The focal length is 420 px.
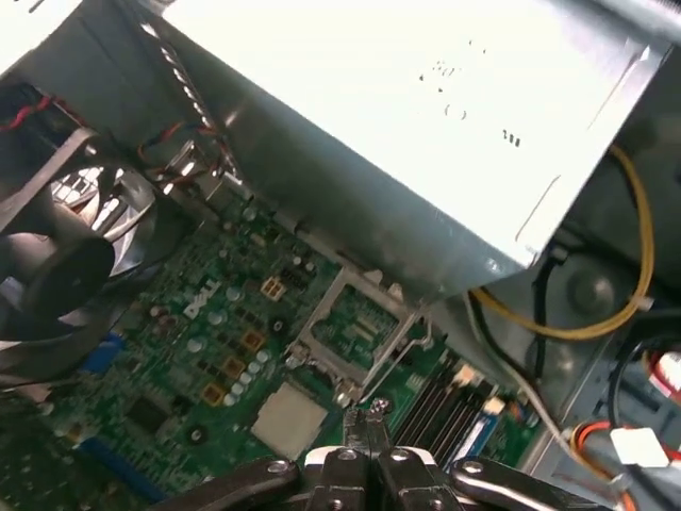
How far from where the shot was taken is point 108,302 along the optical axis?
195 mm

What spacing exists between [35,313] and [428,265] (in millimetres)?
144

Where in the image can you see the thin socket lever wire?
[392,364]

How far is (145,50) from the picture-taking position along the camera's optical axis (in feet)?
0.497

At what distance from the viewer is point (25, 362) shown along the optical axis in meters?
0.167

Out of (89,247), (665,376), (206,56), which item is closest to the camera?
(206,56)

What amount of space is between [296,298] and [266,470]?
5.87 inches

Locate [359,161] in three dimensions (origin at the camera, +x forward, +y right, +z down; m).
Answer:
(0.124, 0.006, -0.029)

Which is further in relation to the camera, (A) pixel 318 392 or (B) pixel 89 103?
(A) pixel 318 392

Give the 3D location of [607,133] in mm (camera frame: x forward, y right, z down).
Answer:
(120, 77, -37)

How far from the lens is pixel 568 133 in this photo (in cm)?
12.0

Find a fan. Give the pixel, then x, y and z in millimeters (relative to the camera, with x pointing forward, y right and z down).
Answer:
(53, 265), at (140, -95, 1)

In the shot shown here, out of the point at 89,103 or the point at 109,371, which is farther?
the point at 109,371

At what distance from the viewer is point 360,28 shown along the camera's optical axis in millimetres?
126

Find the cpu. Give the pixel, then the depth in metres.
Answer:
[287, 417], 0.232 metres

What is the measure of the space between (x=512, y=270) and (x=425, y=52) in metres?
0.069

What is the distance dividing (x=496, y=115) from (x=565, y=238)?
0.180m

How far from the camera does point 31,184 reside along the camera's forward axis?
113 mm

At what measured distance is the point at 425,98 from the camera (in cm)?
12.1

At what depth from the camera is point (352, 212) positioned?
0.571ft
